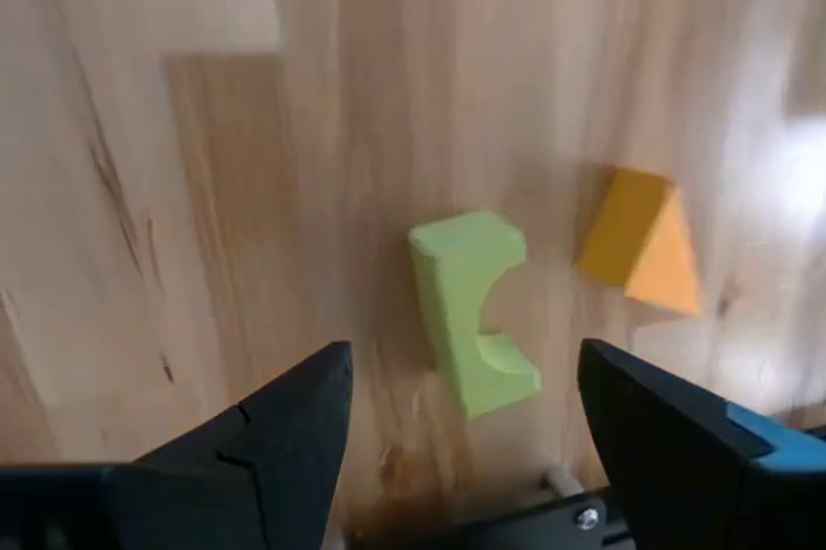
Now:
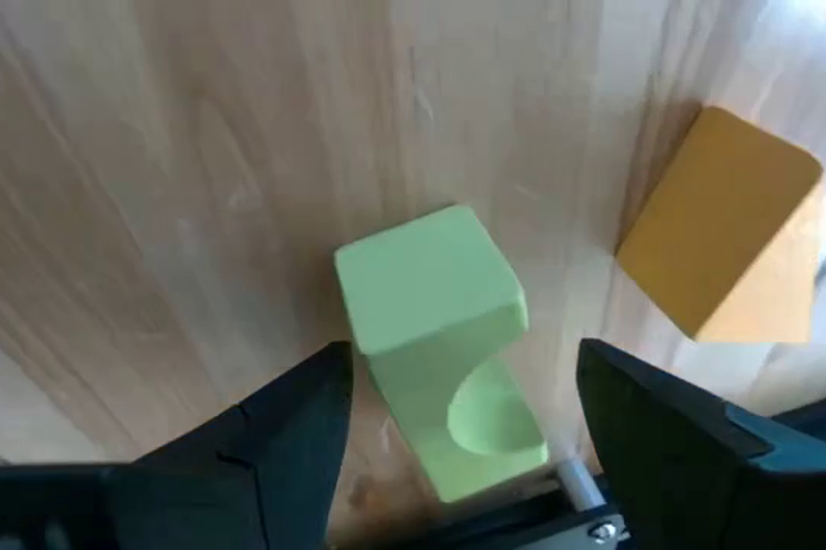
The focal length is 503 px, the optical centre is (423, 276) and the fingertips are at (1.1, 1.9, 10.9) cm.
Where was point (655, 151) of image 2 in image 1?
[591, 197]
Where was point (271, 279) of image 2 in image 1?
[366, 248]
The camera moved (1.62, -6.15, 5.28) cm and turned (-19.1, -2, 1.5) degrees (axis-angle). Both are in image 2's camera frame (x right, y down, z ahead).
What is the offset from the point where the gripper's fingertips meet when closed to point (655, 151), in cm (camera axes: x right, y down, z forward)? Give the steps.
Same point in image 1: (591, 197)
Lens distortion: small
Without the rotation = (591, 197) rotated by (19.1, 2, -1.5) degrees = (628, 0)
Shift in y = 0 - 151 = -151 px
Pixels from centre = 0 - 276 = -276 px
Depth = (focal length · move down - pixels from centre · move ahead) / shift = (503 · (-6.15) - (-276) · 5.28) / (-151) = (-3093.45 - (-1457.28)) / (-151) = -1636.17 / (-151) = 10.8 cm
Right of the camera = (x - centre x) · depth / focal length = (655 - 423) · 10.8 / 503 = 5.0 cm
Down from the camera = (y - centre y) · depth / focal length = (151 - 276) · 10.8 / 503 = -2.7 cm
Offset = (right, down, depth) - fingertips = (5.0, -2.7, 10.8) - (1.1, 1.9, 10.9) = (3.9, -4.6, -0.1) cm
Between the fingers? no
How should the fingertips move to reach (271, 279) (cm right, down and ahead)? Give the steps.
Same point in image 1: (366, 248)
Lens distortion: small
Without the rotation = (366, 248) rotated by (19.1, 2, -1.5) degrees = (377, 72)
Shift in y = 72 - 279 = -207 px
Pixels from centre = 72 - 276 = -204 px
Depth = (focal length · move down - pixels from centre · move ahead) / shift = (503 · (-6.15) - (-204) · 5.28) / (-207) = (-3093.45 - (-1077.12)) / (-207) = -2016.33 / (-207) = 9.7 cm
Right of the camera = (x - centre x) · depth / focal length = (271 - 423) · 9.7 / 503 = -2.9 cm
Down from the camera = (y - centre y) · depth / focal length = (279 - 276) · 9.7 / 503 = 0.1 cm
Offset = (right, down, depth) - fingertips = (-2.9, 0.1, 9.7) - (1.1, 1.9, 10.9) = (-4.0, -1.8, -1.2) cm
Between the fingers? no
